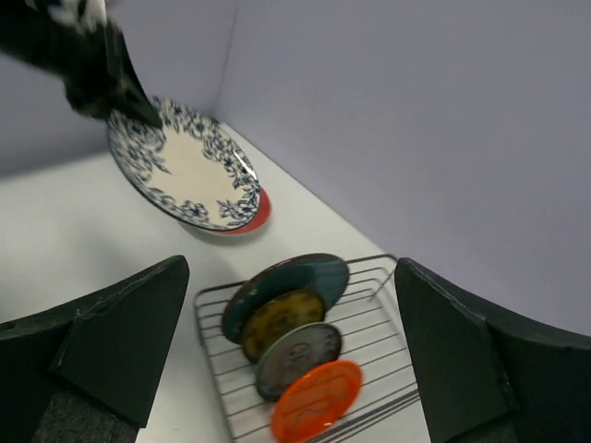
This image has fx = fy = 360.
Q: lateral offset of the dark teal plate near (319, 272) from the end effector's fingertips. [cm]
2.7 cm right
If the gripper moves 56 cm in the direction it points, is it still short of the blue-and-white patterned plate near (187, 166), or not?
no
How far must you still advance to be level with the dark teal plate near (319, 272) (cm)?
19.8 cm
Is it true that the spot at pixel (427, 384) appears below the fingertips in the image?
yes
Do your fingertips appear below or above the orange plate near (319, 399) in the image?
above
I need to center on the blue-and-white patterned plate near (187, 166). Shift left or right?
left
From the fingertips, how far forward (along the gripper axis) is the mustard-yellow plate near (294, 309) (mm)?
168 mm
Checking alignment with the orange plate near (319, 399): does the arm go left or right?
right
